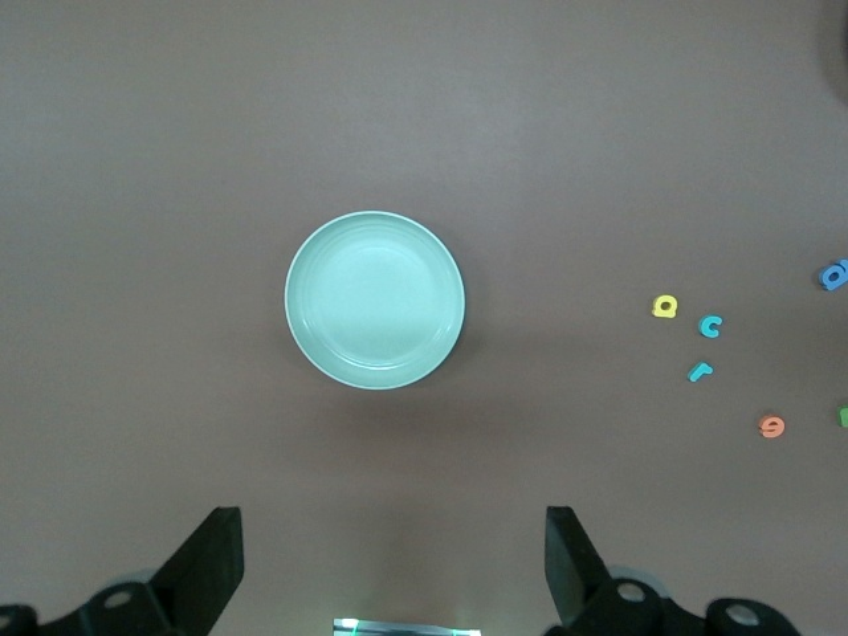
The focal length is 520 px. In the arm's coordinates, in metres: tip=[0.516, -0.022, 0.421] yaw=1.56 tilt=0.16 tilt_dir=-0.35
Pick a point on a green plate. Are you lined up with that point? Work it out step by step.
Green plate: pixel (375, 294)
Where the gripper would land: (438, 290)
Error right in the image ≈ -0.071 m
Error up in the image ≈ -0.005 m
Image right, in the arm's axes = (cos(yaw), sin(yaw)) = (cos(1.56), sin(1.56)) = (0.011, 1.000)
Image up, in the arm's axes = (-sin(yaw), cos(yaw)) = (-1.000, 0.011)
Move = error right × image right + error up × image up = -0.071 × (0.011, 1.000) + (-0.005) × (-1.000, 0.011) = (0.004, -0.071) m
Target = tip + move = (0.516, -0.022) + (0.004, -0.071) = (0.520, -0.093) m
Length of the move = √(0.004² + (-0.071)²) = 0.071 m
Lined up (within 0.02 m)? 0.071 ≥ 0.02, so no
